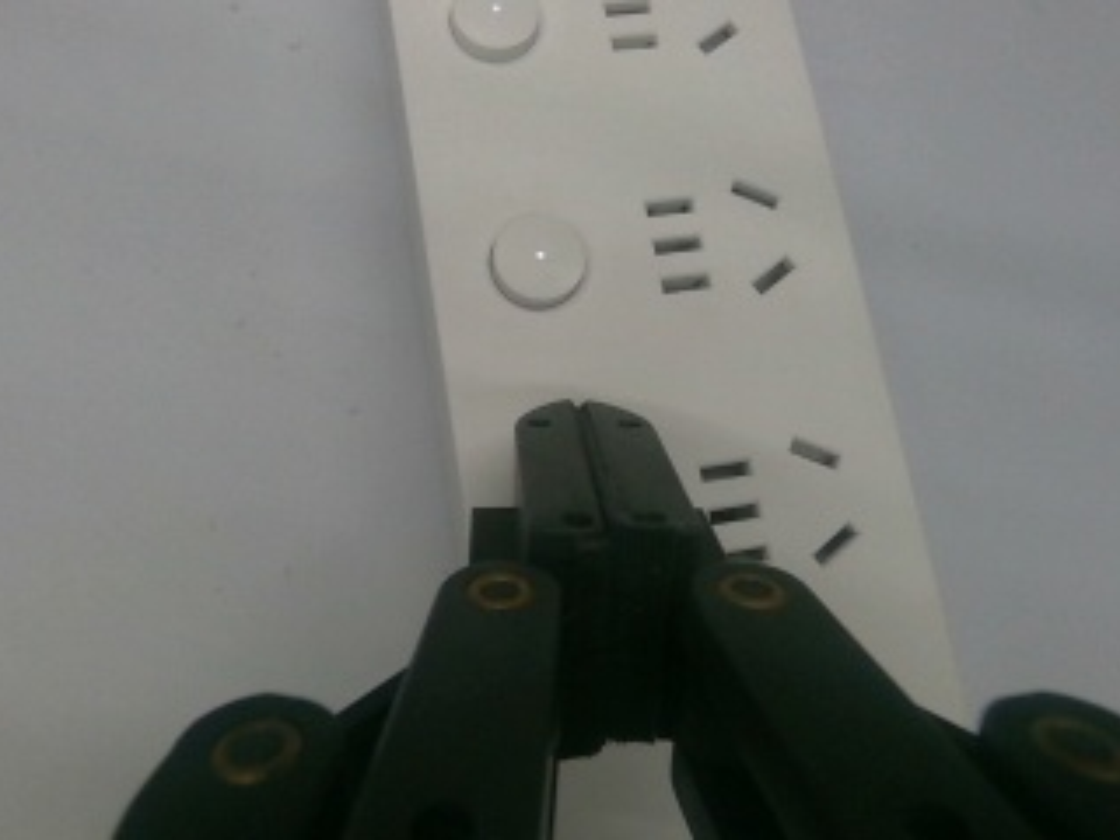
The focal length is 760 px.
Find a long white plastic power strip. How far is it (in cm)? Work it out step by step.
Position in the image: (645, 278)
Opposite edges: (451, 414), (865, 310)
Apparent size = sqrt((865 - 451)^2 + (414 - 310)^2) = 427 px
True size: about 6.9 cm
Distance from the camera = focal length * true size / apparent size = 760 * 6.9 / 427 = 12.3 cm
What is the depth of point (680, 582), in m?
0.073
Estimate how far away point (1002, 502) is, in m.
0.150
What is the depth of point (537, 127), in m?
0.125
